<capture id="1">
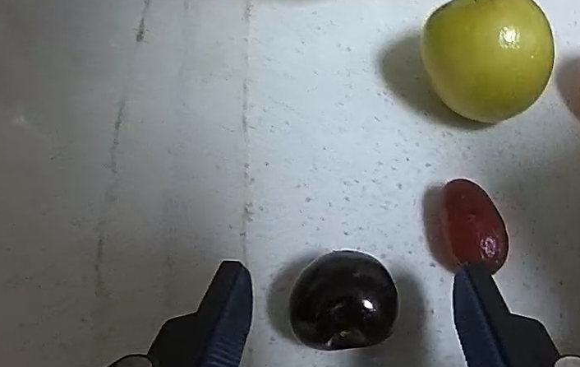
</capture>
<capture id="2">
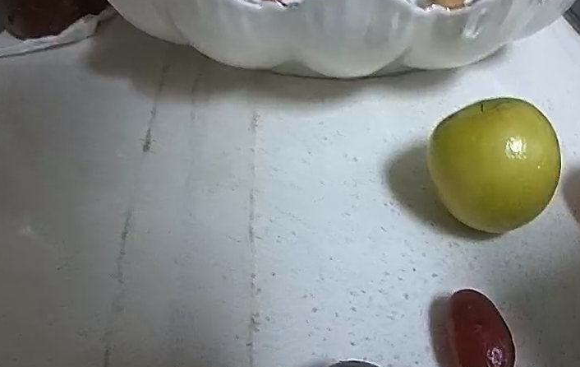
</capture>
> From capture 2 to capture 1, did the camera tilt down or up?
down
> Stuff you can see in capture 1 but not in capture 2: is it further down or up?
down
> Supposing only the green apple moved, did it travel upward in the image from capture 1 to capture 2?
no
